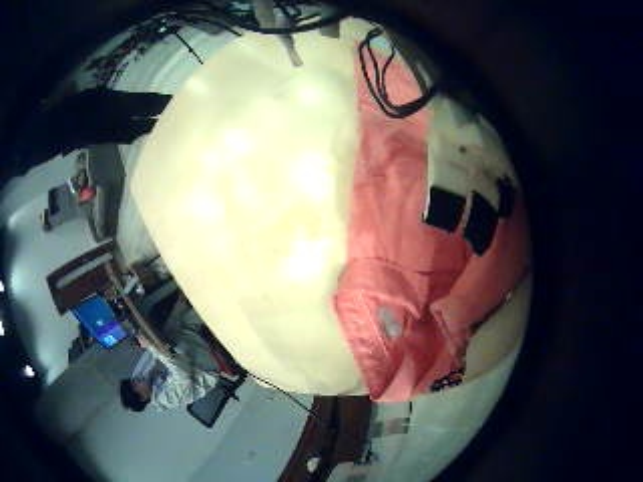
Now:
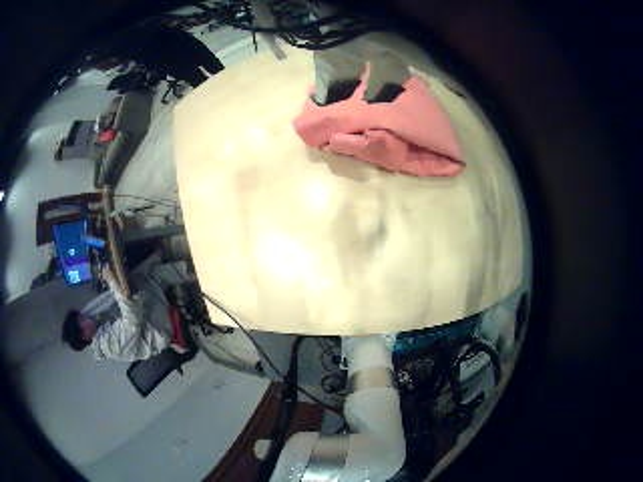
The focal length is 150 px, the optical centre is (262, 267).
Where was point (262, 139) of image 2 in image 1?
[262, 261]
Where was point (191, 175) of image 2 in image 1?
[193, 287]
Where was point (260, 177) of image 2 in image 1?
[275, 307]
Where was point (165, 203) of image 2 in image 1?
hidden
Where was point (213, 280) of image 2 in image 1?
[254, 366]
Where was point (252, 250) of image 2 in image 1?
[285, 357]
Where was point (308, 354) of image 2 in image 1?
hidden
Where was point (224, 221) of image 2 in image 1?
[248, 335]
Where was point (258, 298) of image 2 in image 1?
[298, 380]
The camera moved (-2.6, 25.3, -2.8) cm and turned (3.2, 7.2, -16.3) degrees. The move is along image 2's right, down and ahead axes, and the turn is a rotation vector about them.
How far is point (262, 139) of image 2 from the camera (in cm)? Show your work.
In image 1: (262, 261)
Lens distortion: too large to triangulate
Depth ≈ 24.0 cm
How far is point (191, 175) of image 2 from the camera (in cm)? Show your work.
In image 1: (193, 287)
Lens distortion: too large to triangulate
Depth ≈ 33.5 cm
